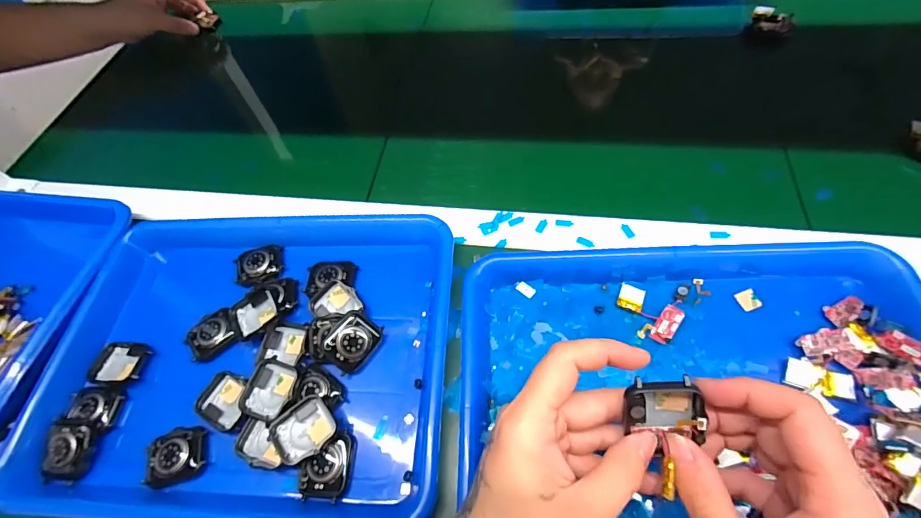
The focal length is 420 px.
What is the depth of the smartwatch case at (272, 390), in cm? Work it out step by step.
Edges: (283, 362), (255, 418)
Physical size ≈ 4.8 cm
Size in pixels = √((283 − 255)² + (418 − 362)²) = 63 px
Distance = focal length × physical size ÷ size in pixels = 420 × 4.8 ÷ 63 = 32.0 cm
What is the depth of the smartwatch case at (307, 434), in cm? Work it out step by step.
Edges: (275, 446), (331, 413)
Physical size ≈ 4.9 cm
Size in pixels = √((331 − 275)² + (446 − 413)²) = 65 px
Distance = focal length × physical size ÷ size in pixels = 420 × 4.9 ÷ 65 = 31.7 cm
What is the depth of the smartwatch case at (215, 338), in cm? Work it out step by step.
Edges: (186, 344), (234, 315)
Physical size ≈ 4.9 cm
Size in pixels = √((234 − 186)² + (344 − 315)²) = 56 px
Distance = focal length × physical size ÷ size in pixels = 420 × 4.9 ÷ 56 = 36.8 cm
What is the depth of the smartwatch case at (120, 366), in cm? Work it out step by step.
Edges: (88, 381), (152, 349)
Physical size ≈ 6.3 cm
Size in pixels = √((152 − 88)² + (381 − 349)²) = 72 px
Distance = focal length × physical size ÷ size in pixels = 420 × 6.3 ÷ 72 = 36.8 cm
